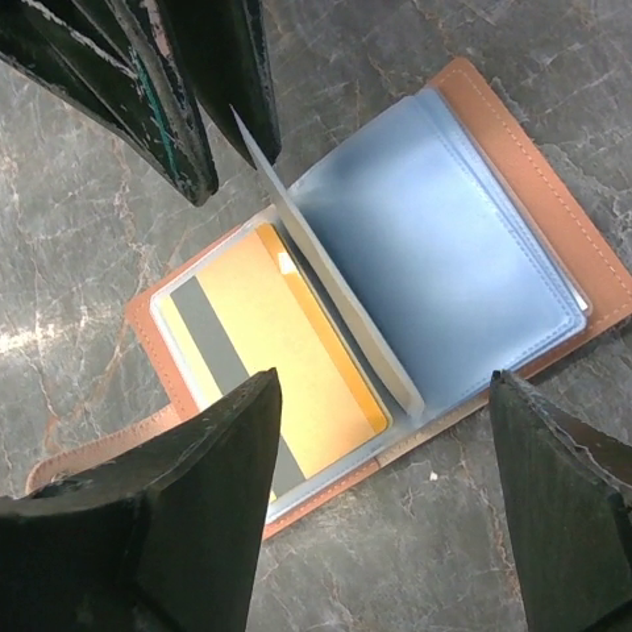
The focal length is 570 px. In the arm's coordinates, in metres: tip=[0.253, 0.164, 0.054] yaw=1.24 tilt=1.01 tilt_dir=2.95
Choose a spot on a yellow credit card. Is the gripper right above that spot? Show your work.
Yellow credit card: at (257, 331)
Going straight down, the gripper lands at: (403, 381)
Error right in the image ≈ -0.055 m
Error up in the image ≈ 0.017 m
Image right, in the arm's axes = (cos(yaw), sin(yaw)) = (cos(1.24), sin(1.24)) = (0.325, 0.946)
Image up, in the arm's axes = (-sin(yaw), cos(yaw)) = (-0.946, 0.325)
Move = error right × image right + error up × image up = -0.055 × (0.325, 0.946) + 0.017 × (-0.946, 0.325) = (-0.034, -0.047) m
New position = tip + move = (0.253, 0.164) + (-0.034, -0.047) = (0.219, 0.117) m
Distance to move = √((-0.034)² + (-0.047)²) = 0.058 m
Lined up (within 0.02 m)? 0.058 ≥ 0.02, so no
